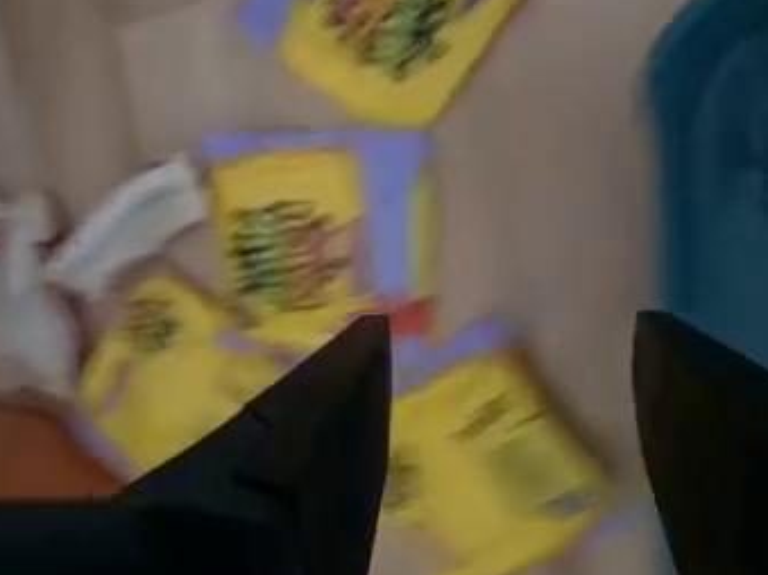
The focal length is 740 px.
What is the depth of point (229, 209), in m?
0.254
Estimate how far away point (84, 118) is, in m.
0.276
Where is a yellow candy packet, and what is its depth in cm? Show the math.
Position in the image: (497, 492)
Edges: (402, 349), (540, 562)
Apparent size = √((540 - 402)² + (562 - 349)²) = 254 px
Actual size ≈ 8.3 cm
Depth = focal length × actual size / apparent size = 740 × 8.3 / 254 = 24.2 cm
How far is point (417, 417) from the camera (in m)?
0.255
